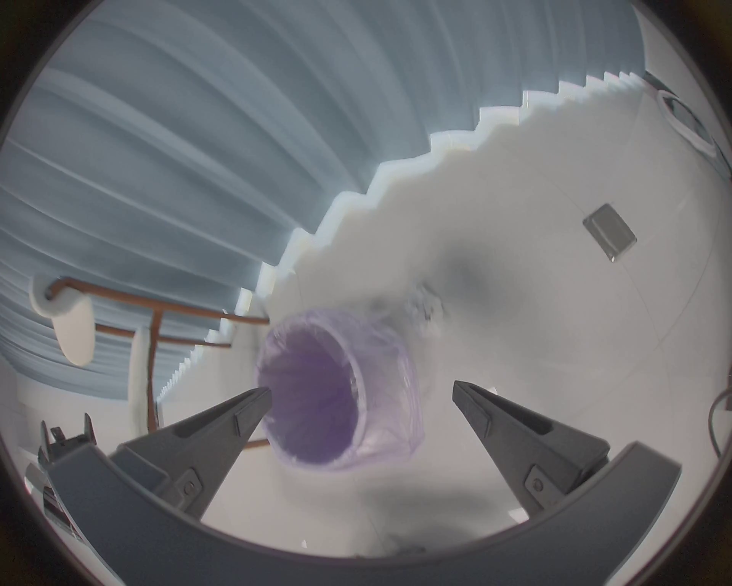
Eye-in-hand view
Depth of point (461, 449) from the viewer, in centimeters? Along the camera's viewing axis, point (461, 449) is 31.3 centimeters out.
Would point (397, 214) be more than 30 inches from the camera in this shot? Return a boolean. false
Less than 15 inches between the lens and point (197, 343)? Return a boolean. false
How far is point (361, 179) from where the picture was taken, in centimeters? Point (361, 179) lies at roughly 53.6 centimeters from the camera.
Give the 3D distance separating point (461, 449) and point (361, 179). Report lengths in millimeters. As the crow flies, point (461, 449) to point (361, 179) is 725 millimeters.
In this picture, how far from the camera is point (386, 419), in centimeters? In camera coordinates, point (386, 419) has a depth of 20.9 centimeters.
